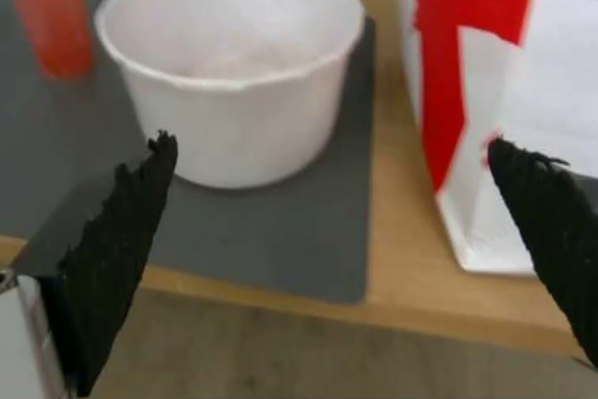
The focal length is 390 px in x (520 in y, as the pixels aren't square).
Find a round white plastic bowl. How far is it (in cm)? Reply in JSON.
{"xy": [231, 44], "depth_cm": 46.8}
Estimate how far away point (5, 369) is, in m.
0.062
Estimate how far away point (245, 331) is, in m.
1.172
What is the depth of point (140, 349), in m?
1.116
